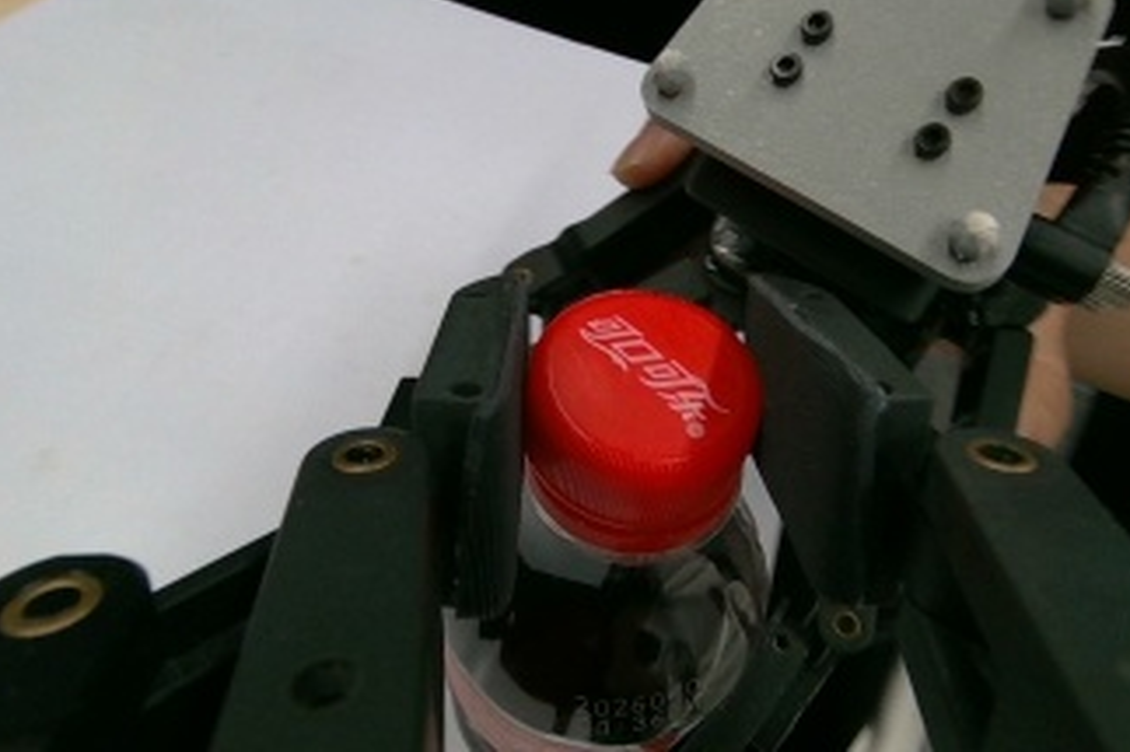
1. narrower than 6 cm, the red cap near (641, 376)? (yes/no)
Yes.
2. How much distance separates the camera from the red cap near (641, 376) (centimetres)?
9.4
